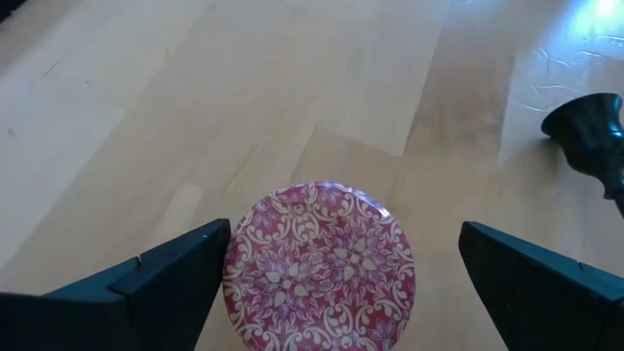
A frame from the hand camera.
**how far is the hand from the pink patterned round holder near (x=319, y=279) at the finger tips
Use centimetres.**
I estimate 1.8 centimeters.

